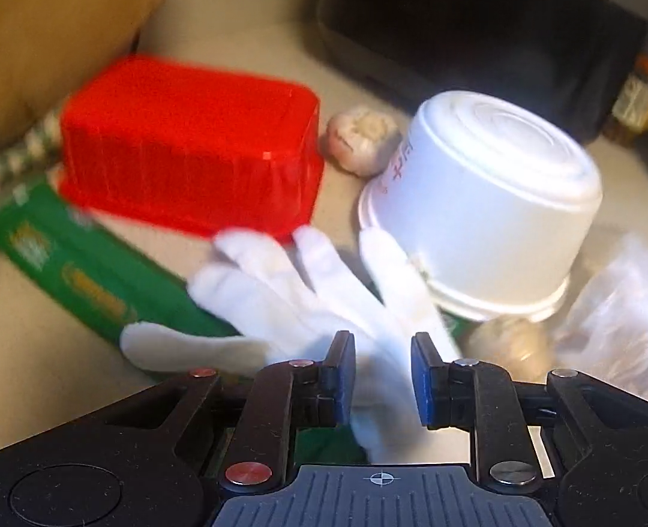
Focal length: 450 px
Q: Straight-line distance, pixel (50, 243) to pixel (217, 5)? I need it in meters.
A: I'd say 0.347m.
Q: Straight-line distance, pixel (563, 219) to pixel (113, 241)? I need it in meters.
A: I'd say 0.220m.
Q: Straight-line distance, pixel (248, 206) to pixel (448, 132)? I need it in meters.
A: I'd say 0.109m.
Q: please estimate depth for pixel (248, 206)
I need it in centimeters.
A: About 23.4cm from the camera.
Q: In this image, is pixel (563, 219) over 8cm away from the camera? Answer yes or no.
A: Yes
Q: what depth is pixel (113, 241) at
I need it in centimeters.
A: About 20.6cm from the camera.
